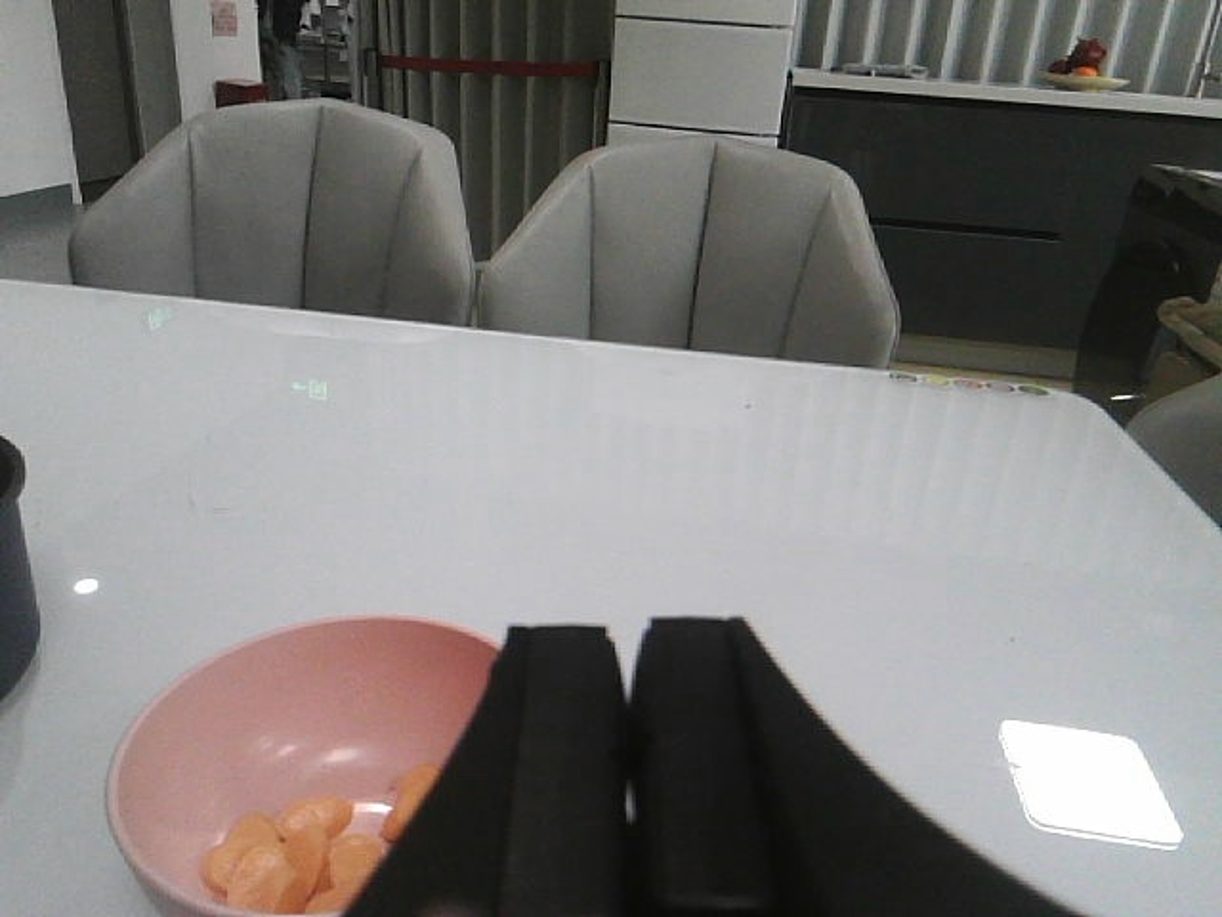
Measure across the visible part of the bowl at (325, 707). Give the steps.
True size ≈ 13.7 cm
Opposite edges: (122, 851), (472, 632)
Apparent size = sqrt((472 - 122)^2 + (851 - 632)^2) = 413 px
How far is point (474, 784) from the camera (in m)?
0.083
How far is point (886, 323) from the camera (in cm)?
101.0
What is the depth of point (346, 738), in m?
0.359
